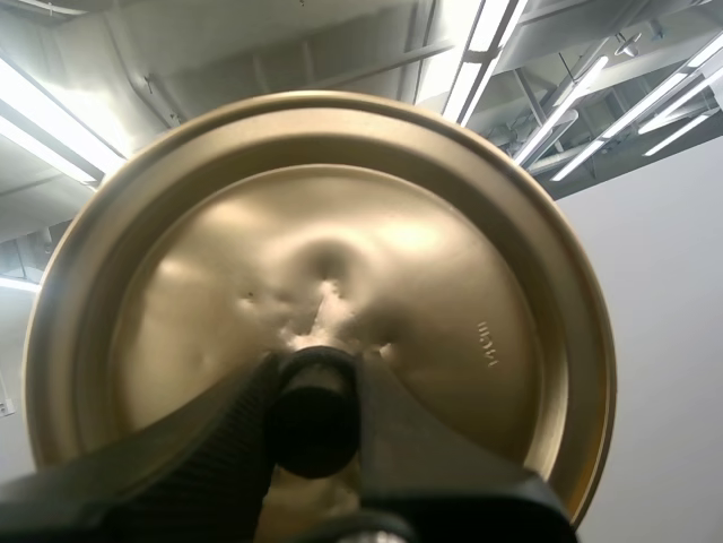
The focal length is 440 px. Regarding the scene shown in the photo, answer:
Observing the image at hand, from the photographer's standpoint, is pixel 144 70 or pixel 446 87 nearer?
pixel 144 70

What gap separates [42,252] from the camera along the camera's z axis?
10.577 feet

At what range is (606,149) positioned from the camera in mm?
5134

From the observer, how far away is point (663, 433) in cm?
53.1

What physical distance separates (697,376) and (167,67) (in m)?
2.05

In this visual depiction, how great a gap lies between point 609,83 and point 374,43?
10.215ft

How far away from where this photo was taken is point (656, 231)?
58.0 cm

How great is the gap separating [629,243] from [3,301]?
3.96 m

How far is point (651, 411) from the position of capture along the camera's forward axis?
1.759 ft

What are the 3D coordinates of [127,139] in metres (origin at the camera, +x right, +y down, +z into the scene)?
(-1.201, -0.647, 2.158)

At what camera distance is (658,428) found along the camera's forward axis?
0.53 meters

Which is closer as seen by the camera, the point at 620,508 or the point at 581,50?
the point at 620,508

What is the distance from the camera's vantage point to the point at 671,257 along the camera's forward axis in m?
0.57

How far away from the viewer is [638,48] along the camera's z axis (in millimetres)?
3130

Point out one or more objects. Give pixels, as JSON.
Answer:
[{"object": "gold lid", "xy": [329, 250]}]

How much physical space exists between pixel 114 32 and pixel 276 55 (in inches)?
24.61

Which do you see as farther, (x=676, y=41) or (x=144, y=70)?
(x=676, y=41)

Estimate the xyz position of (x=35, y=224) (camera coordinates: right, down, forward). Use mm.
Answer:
(-1948, -267, 2536)
